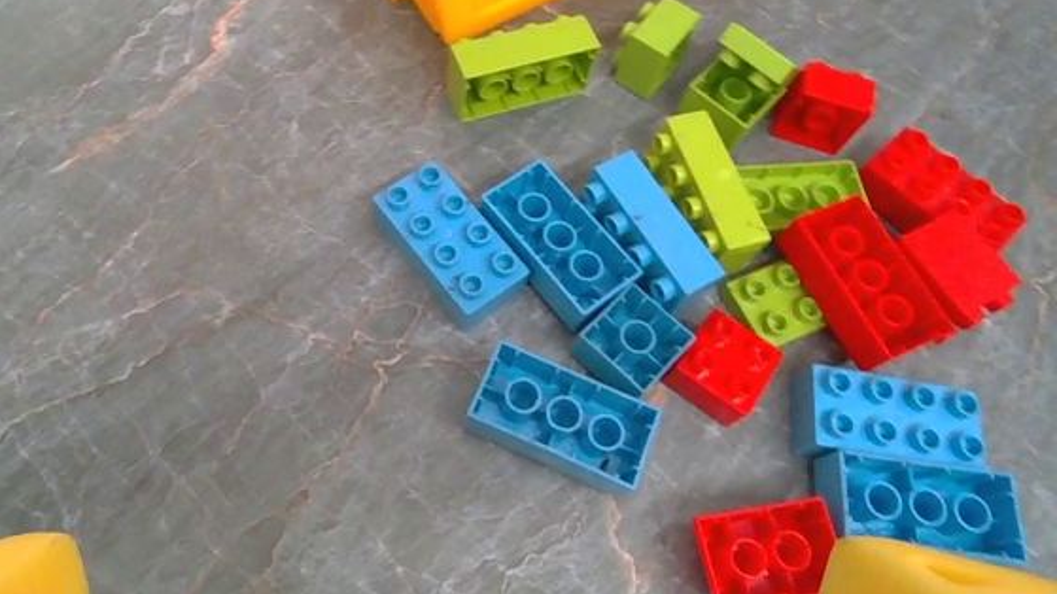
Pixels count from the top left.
If something were placed exactly halfway between the blue lego at column 933, row 506 and the light blue plastic brick at column 534, row 407, would it appear to the left of the blue lego at column 933, row 506?
Yes.
If a horizontal line sweeps up the photo from its bottom edge, which would it touch first, the blue lego at column 933, row 506 or the light blue plastic brick at column 534, row 407?
The blue lego.
The blue lego at column 933, row 506 would linger in the frame longest under a pan in which direction, left or right?
Right.
